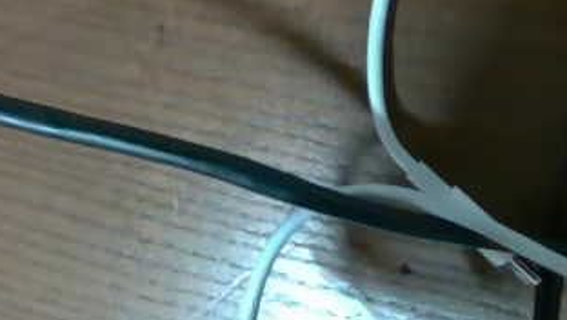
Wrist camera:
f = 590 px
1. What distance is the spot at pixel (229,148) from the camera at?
Depth: 13.0 centimetres.
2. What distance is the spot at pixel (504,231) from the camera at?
Depth: 10.9 centimetres.
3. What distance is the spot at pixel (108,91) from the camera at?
Depth: 13.7 centimetres.
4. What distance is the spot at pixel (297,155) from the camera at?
Depth: 12.5 centimetres.
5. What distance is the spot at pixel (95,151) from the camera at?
Depth: 14.0 centimetres.
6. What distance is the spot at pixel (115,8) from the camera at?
Depth: 13.3 centimetres.
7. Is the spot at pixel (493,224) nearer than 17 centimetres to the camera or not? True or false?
True.
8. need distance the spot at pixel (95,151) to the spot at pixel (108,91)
Straight line: 1.4 centimetres.
